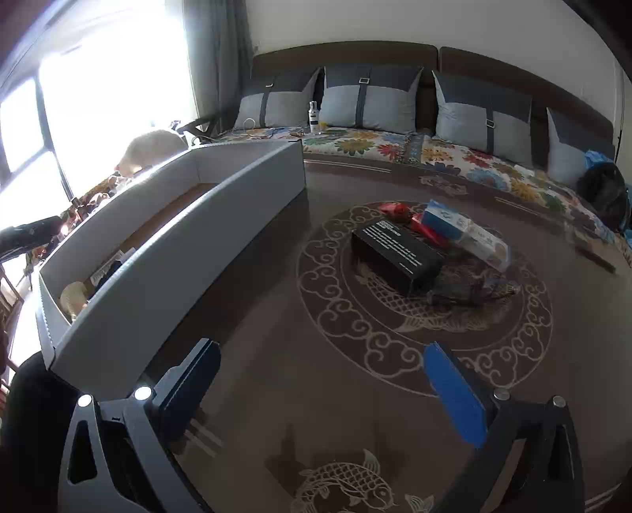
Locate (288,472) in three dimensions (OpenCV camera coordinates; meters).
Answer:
(-0.024, 0.155, 0.139)

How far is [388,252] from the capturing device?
0.256 metres

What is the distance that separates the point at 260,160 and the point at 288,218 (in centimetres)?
10.5

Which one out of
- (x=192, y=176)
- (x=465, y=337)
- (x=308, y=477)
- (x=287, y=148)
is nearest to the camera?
(x=308, y=477)

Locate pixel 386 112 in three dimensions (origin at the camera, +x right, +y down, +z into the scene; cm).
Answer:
(33.4, -79.6, 100.3)

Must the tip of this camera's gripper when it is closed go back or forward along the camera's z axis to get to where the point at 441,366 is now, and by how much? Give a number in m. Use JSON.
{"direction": "back", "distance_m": 0.037}

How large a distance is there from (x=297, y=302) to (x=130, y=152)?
3.169 ft

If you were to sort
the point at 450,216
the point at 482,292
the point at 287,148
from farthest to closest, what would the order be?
the point at 287,148, the point at 450,216, the point at 482,292

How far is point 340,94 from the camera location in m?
1.065

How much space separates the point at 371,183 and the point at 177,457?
52.0 centimetres

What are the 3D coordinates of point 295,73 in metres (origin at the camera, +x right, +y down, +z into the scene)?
(-0.153, -1.249, 1.164)

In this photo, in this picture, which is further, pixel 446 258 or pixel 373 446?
pixel 446 258

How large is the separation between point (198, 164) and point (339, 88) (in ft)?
3.311

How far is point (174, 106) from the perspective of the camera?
216.4 centimetres

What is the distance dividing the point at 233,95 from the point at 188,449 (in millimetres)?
1998

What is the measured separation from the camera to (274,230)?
0.363m

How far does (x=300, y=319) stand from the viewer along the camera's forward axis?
9.64 inches

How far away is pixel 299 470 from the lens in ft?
0.460

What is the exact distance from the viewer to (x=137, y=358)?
194 mm

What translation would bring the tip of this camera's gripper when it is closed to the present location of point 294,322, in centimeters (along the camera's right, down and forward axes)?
(-2.6, 1.5, 11.4)

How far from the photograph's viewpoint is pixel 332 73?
107.0 centimetres

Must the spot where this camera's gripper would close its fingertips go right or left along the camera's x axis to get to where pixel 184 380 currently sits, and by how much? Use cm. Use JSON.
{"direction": "left", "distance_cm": 5.2}

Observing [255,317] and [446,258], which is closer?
[255,317]

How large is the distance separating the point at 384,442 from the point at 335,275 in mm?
189

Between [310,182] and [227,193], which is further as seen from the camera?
[310,182]

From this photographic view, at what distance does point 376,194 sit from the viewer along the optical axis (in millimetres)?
423

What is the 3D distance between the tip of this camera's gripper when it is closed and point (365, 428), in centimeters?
10.2
